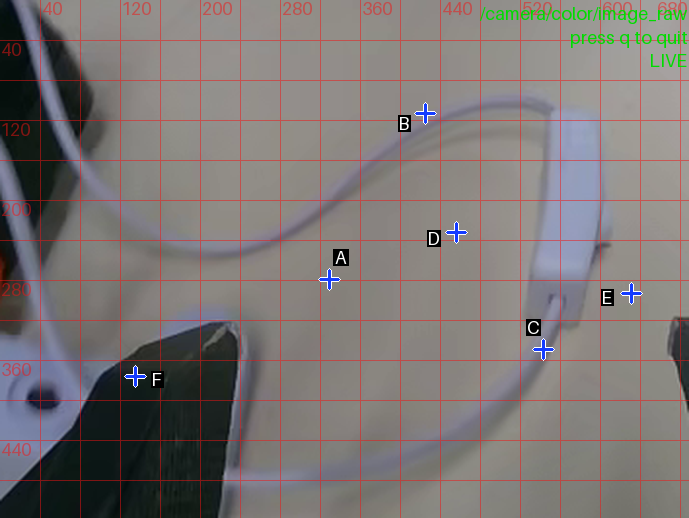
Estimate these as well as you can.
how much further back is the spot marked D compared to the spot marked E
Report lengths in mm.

31

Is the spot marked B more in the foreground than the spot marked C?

No

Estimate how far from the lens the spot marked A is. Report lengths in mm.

227

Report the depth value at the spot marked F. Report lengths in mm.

80

